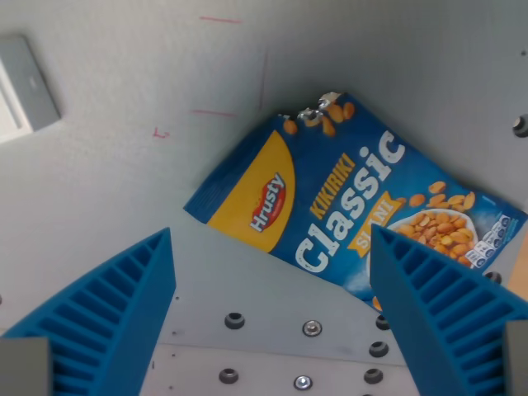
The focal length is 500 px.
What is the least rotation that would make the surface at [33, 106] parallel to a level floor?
85 degrees.
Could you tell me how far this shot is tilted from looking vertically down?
21 degrees.
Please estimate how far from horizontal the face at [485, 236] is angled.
3 degrees.
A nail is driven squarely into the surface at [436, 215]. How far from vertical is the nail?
24 degrees.
